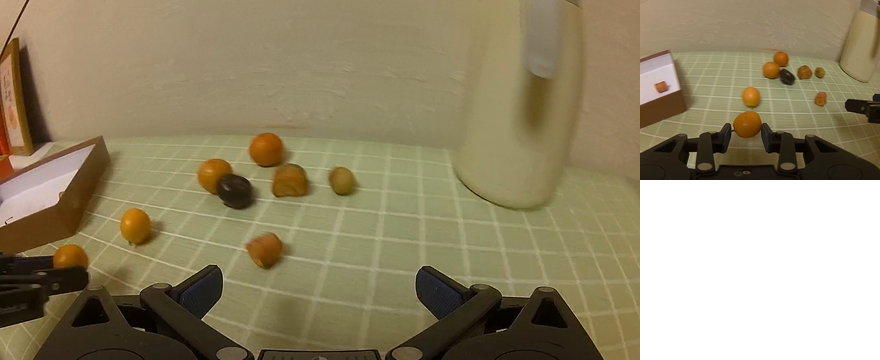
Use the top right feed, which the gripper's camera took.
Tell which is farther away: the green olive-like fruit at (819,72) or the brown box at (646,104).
the green olive-like fruit
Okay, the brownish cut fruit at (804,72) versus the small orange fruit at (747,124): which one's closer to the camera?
the small orange fruit
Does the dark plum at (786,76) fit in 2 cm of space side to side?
no
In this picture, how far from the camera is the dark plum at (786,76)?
29.0 cm
